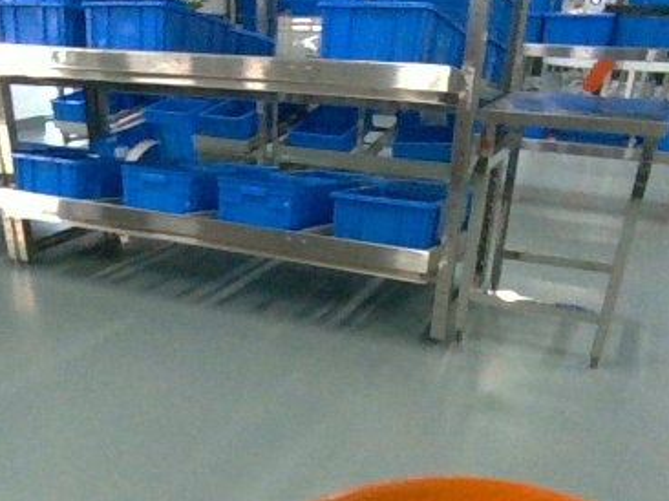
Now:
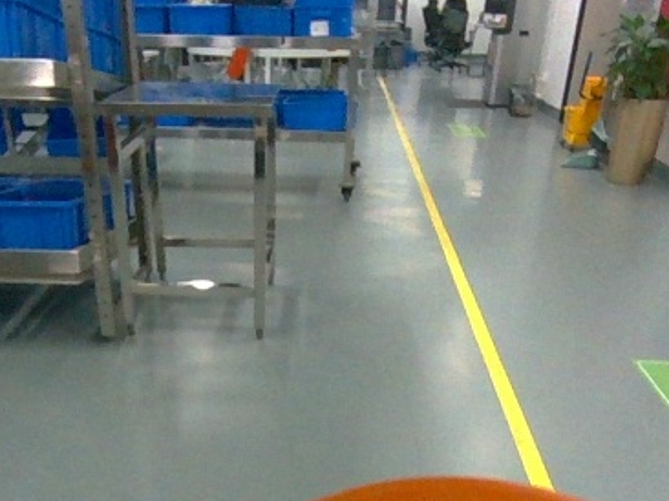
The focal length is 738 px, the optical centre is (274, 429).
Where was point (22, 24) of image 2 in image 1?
[428, 31]
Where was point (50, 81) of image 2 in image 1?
[443, 86]
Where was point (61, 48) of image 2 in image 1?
[455, 55]
